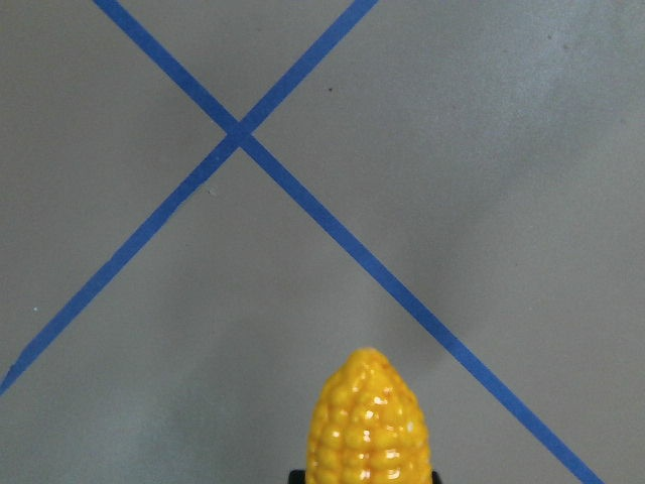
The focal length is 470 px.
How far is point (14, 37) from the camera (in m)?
0.277
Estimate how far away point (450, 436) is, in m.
0.302
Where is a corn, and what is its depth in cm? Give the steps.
Pixel: (368, 433)
Edges: (313, 415), (422, 415)
Size in pixels = 422 - 313 = 109 px
Actual size ≈ 3.7 cm
Distance from the camera = focal length · actual size / size in pixels = 470 · 3.7 / 109 = 16.0 cm
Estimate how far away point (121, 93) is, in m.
0.279
